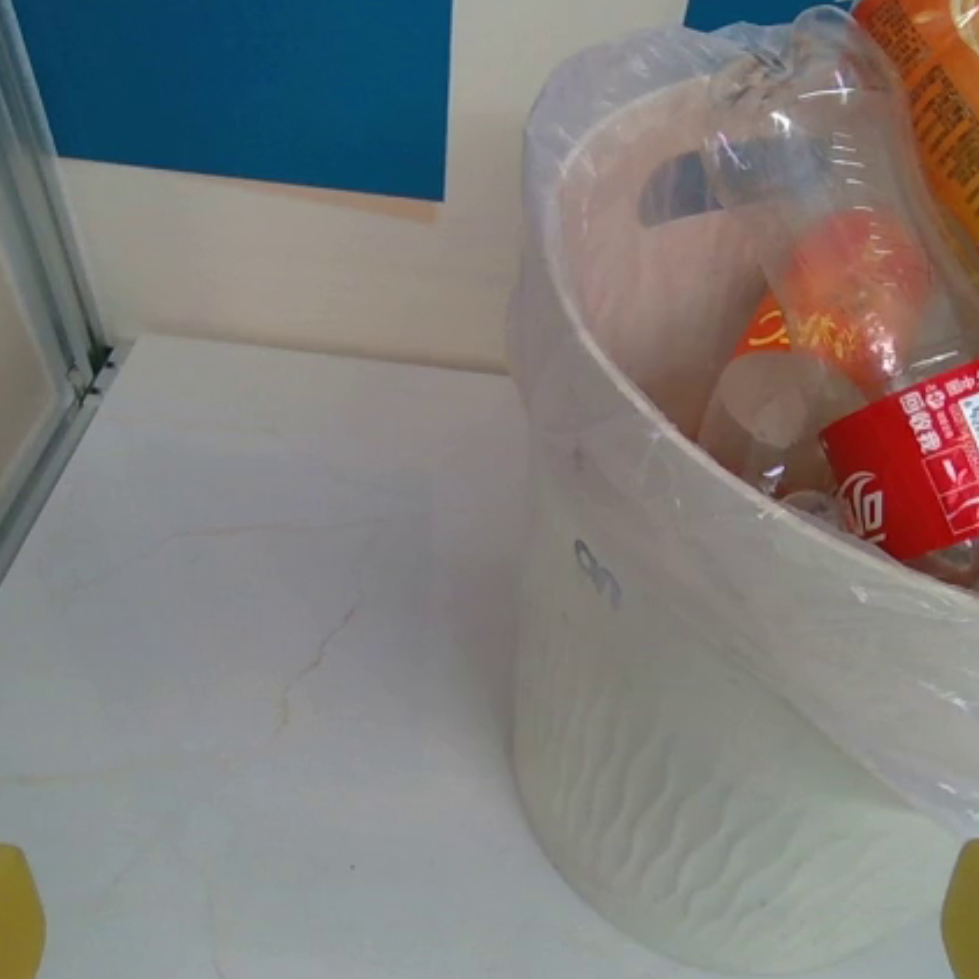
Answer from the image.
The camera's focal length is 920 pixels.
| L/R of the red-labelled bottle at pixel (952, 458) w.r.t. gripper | right |
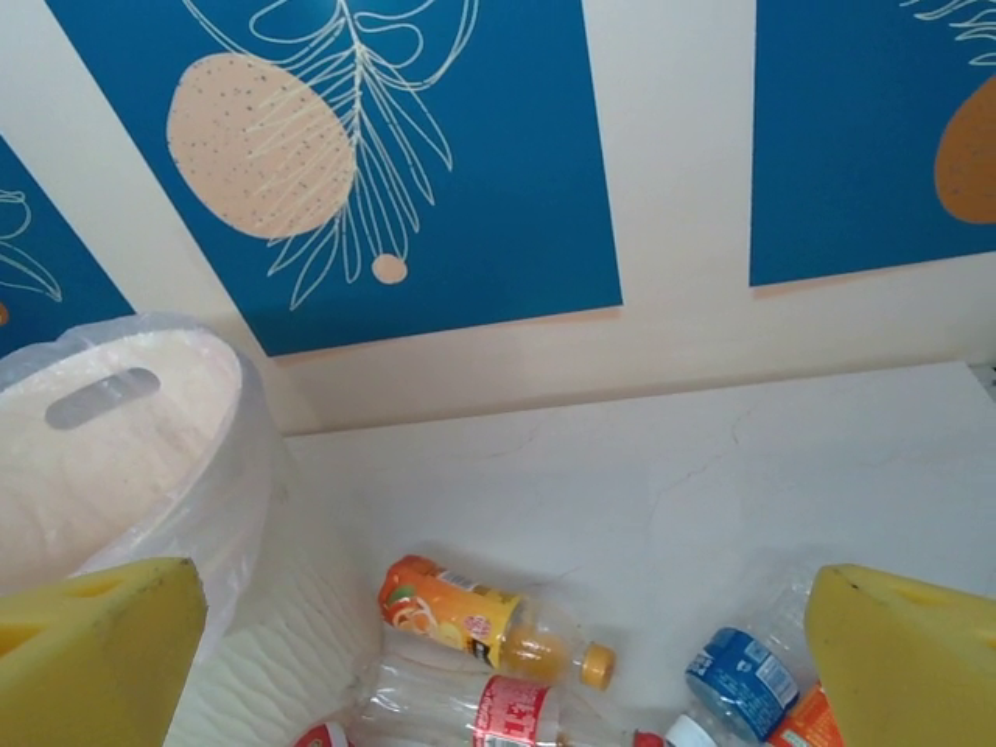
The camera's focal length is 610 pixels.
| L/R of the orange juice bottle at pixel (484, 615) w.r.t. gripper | left |
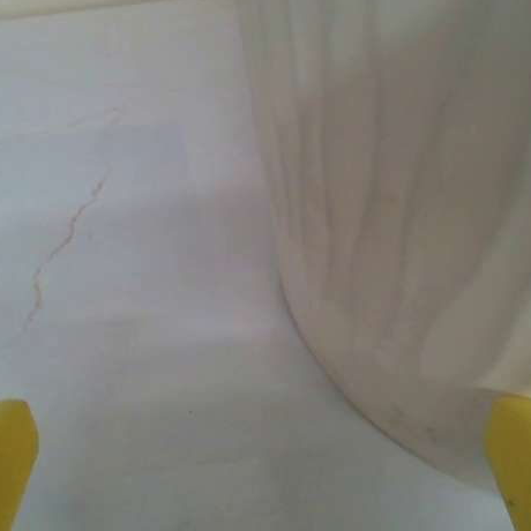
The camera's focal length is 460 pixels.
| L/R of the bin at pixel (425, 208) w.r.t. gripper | right |
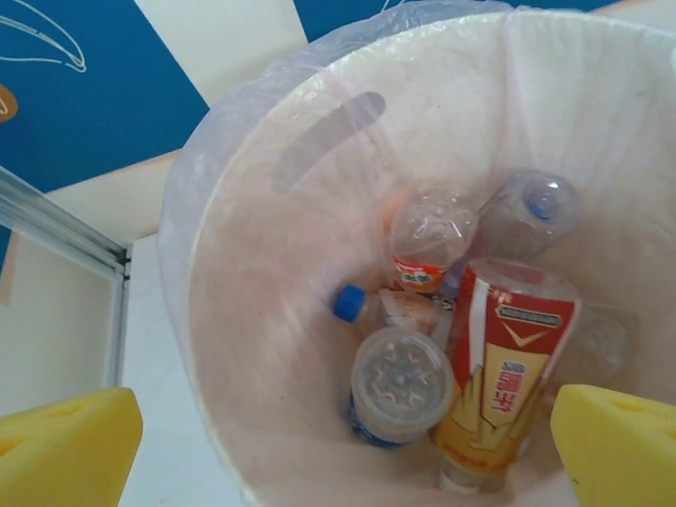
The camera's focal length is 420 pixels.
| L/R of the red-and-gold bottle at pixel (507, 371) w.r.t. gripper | right |
